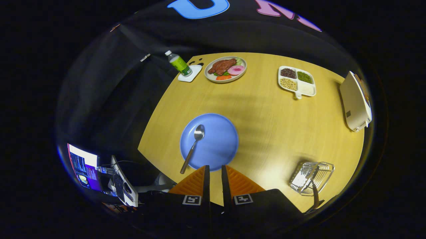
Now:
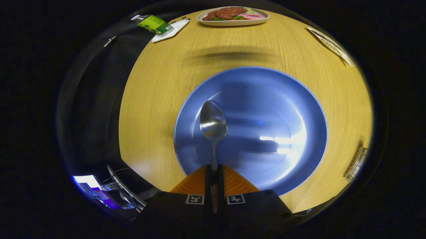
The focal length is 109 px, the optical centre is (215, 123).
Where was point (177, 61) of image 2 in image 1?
[190, 101]
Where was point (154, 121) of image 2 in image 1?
[172, 129]
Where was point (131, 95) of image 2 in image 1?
[160, 112]
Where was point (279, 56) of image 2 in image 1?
[236, 105]
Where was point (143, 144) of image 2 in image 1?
[161, 141]
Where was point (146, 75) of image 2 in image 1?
[173, 104]
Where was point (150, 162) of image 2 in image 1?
[161, 151]
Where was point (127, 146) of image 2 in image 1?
[148, 141]
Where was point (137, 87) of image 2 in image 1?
[166, 109]
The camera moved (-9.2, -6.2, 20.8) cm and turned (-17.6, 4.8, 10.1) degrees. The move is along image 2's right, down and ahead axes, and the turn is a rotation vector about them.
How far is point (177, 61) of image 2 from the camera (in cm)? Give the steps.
Same point in image 1: (190, 101)
Lens distortion: too large to triangulate
Depth by eye ≈ 19.1 cm
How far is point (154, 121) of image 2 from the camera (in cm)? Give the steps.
Same point in image 1: (172, 129)
Lens distortion: too large to triangulate
Depth by eye ≈ 20.9 cm
